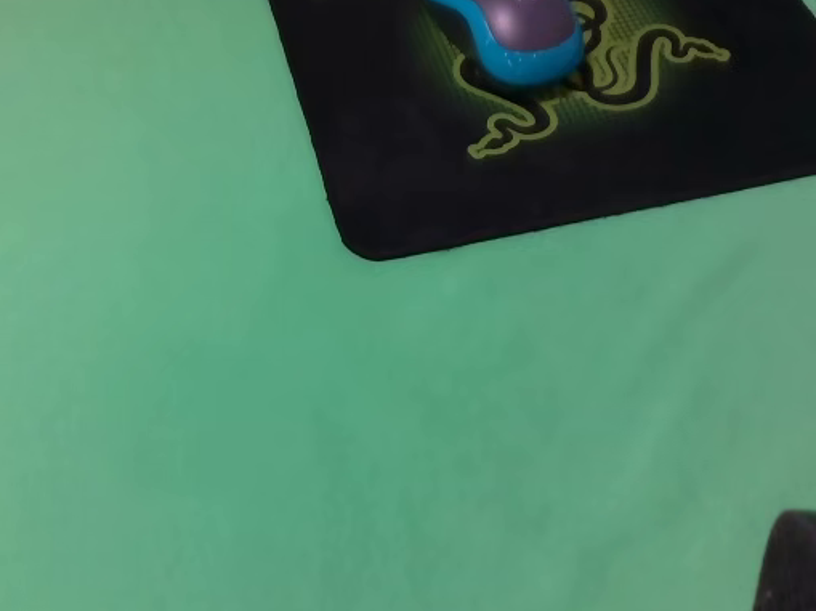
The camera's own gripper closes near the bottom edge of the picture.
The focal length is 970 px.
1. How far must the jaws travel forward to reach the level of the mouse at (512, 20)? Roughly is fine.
Estimated 40 centimeters.
